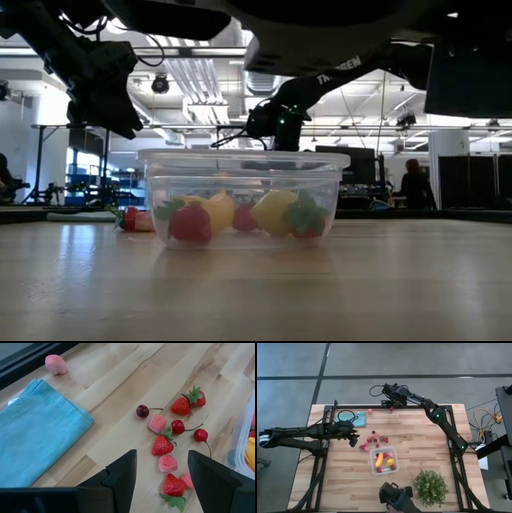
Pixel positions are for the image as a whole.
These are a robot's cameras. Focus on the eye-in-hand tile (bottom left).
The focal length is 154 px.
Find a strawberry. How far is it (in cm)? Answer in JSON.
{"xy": [173, 484], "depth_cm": 21.8}
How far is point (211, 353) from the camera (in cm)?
37.7
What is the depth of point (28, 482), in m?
0.205
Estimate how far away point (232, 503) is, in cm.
6.0
